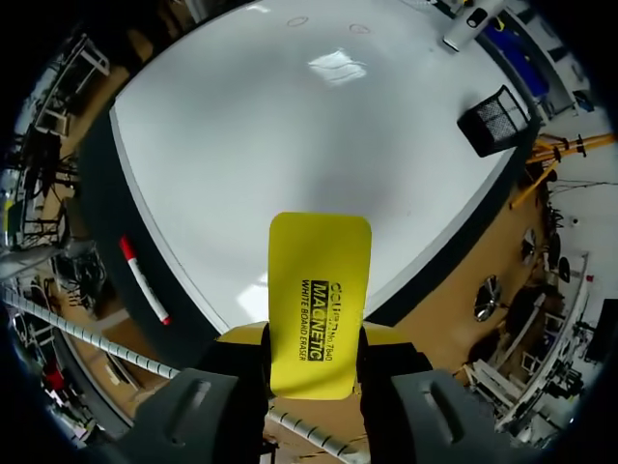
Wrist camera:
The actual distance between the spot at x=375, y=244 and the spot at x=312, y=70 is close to 246 mm.
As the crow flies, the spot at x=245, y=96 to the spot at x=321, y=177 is 151 mm.
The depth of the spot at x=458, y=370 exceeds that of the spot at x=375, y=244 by 905 mm.
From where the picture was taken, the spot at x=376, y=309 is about 232 mm away.
